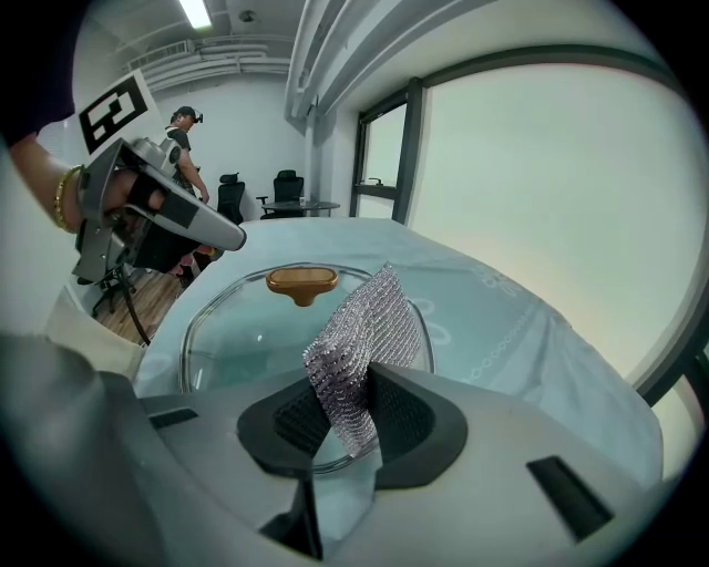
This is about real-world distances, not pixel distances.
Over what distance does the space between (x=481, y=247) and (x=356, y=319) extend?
37.80 inches

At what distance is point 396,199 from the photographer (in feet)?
4.023

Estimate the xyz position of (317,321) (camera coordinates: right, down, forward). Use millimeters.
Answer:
(-46, 54, 213)

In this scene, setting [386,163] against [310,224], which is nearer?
[310,224]

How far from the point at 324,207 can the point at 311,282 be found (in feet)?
4.991

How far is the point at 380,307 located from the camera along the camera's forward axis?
0.121 m

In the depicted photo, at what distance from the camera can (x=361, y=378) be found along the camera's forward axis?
8.5cm

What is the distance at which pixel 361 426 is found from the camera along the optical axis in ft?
0.293

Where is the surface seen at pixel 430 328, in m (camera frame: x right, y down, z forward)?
(0.109, 0.067, 0.217)

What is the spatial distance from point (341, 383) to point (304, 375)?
22 mm

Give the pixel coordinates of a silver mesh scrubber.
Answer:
[365, 331]

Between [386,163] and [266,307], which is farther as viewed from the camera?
[386,163]

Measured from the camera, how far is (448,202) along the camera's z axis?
0.895 metres

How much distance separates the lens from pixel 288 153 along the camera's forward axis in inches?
87.79

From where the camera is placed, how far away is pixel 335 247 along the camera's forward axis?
1.478ft

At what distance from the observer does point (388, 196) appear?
1.411m

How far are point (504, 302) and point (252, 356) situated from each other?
45.6 centimetres

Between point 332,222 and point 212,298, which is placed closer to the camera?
point 212,298
